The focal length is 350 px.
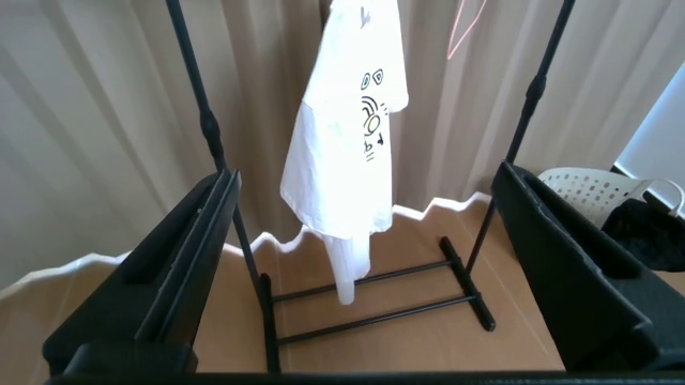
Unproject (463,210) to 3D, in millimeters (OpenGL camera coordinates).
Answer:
(578, -83, -1609)

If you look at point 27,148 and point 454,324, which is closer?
point 27,148

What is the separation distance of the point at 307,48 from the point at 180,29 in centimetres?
48.3

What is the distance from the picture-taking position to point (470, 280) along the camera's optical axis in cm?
130.1

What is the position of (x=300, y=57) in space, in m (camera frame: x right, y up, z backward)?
(-0.106, 0.382, -0.993)

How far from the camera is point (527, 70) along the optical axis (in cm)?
119.6

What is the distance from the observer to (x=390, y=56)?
74.2 centimetres

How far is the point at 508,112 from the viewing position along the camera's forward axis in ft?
4.291

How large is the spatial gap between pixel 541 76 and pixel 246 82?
74.2 centimetres

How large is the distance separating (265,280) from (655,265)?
1.251 m

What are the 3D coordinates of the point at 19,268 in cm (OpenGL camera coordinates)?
(-121.9, -29.7, -134.1)

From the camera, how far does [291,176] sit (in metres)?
0.569

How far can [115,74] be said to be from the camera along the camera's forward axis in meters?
0.924

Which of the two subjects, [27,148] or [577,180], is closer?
[27,148]

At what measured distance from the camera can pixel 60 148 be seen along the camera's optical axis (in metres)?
1.037

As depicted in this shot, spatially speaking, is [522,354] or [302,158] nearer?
[302,158]

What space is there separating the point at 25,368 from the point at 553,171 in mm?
1975

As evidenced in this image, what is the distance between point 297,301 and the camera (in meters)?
1.299

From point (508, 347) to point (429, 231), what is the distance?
53.1 cm

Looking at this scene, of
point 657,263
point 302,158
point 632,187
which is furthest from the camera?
point 632,187

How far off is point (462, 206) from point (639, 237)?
655mm

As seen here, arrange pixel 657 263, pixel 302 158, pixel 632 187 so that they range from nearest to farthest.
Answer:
pixel 302 158 < pixel 657 263 < pixel 632 187

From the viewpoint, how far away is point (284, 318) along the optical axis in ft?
4.111
